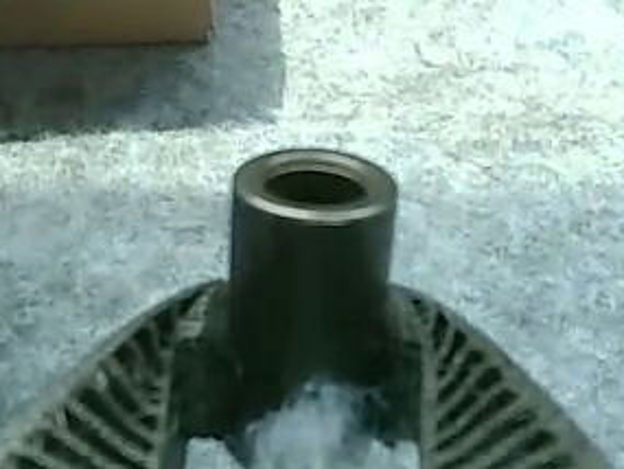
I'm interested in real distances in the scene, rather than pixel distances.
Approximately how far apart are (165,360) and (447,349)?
32mm

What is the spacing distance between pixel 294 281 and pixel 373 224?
0.036ft

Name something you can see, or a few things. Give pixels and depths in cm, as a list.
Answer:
- upright black sleeve (314, 229): 11.1 cm

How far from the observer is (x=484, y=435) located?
101 mm

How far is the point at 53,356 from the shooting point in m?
0.208

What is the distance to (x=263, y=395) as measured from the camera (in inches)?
4.68

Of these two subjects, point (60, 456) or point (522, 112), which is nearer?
point (60, 456)

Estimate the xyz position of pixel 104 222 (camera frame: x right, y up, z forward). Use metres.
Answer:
(-0.046, 0.003, 0.220)

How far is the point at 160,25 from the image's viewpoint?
0.747ft

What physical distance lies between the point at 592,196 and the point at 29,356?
0.127 metres

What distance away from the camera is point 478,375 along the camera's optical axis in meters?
0.111

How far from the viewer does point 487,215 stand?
223 mm

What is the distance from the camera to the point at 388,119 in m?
0.232

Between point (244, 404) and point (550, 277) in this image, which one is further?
point (550, 277)

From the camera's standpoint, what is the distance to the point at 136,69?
237 millimetres

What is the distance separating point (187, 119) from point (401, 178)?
0.052 metres

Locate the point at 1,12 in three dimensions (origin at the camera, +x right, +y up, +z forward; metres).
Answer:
(-0.069, 0.049, 0.219)

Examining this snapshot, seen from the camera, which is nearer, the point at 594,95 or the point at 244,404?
the point at 244,404
